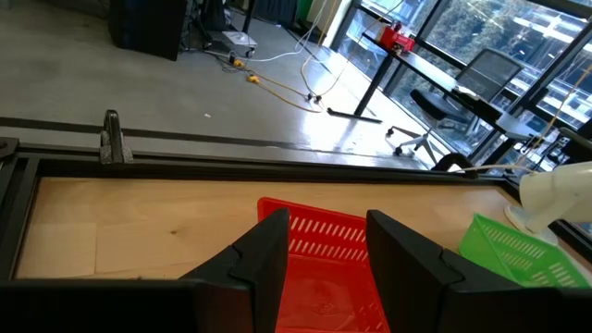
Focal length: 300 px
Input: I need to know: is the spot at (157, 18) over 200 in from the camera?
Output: no
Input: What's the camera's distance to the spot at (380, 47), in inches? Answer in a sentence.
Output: The distance from the camera to the spot at (380, 47) is 99.4 in.
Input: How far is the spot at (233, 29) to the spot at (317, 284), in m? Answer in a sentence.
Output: The Euclidean distance from the spot at (233, 29) to the spot at (317, 284) measures 3.633 m.
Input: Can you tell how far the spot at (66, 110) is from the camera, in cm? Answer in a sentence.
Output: The spot at (66, 110) sits 156.9 cm from the camera.
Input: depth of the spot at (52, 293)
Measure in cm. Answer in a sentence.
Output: The depth of the spot at (52, 293) is 3.5 cm.
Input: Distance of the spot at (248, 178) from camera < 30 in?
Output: yes
